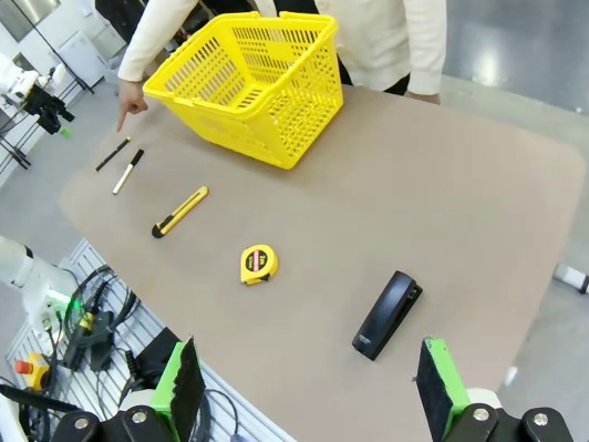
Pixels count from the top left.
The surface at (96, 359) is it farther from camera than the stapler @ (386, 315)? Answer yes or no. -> Yes.
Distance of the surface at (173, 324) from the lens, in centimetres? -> 65.7 centimetres.
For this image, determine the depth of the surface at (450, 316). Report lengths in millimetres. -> 493 millimetres.
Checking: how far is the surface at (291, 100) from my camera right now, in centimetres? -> 63.6 centimetres.
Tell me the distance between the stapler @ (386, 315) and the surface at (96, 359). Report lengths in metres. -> 0.721 metres.
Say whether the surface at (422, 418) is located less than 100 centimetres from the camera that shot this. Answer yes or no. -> Yes.
